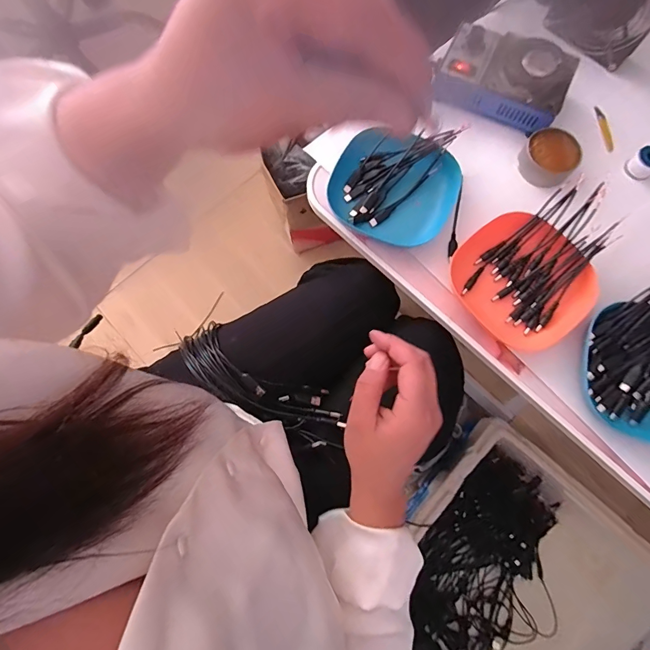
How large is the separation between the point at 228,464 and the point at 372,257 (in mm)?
274

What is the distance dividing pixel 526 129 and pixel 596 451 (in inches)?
14.70

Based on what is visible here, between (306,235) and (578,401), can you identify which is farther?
(306,235)

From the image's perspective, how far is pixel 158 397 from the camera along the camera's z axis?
282 millimetres

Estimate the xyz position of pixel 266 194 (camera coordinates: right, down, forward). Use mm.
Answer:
(-154, -344, 1071)

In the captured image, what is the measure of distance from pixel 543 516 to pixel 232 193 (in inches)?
40.34

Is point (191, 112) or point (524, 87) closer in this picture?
point (191, 112)

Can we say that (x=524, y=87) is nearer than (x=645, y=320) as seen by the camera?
No

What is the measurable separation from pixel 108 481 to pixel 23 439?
4.7cm

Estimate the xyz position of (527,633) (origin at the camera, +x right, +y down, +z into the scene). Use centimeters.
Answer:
(37.7, 57.4, 75.6)

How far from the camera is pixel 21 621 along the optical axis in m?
0.16

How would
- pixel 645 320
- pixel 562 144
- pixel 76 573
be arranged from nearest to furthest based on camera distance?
pixel 76 573
pixel 645 320
pixel 562 144

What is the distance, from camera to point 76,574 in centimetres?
18.3

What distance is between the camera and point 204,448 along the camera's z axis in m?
0.29

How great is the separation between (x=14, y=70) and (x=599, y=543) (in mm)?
1139

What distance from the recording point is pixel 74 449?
21.1cm

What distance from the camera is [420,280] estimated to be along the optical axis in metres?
0.46

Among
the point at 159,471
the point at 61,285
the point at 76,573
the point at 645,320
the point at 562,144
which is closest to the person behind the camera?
the point at 76,573

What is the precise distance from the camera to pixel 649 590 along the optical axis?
0.72 metres

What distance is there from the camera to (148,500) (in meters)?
0.23

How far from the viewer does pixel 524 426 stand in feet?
2.71

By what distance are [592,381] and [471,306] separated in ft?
0.47

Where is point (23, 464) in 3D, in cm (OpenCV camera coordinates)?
(-14.1, 6.5, 18.9)
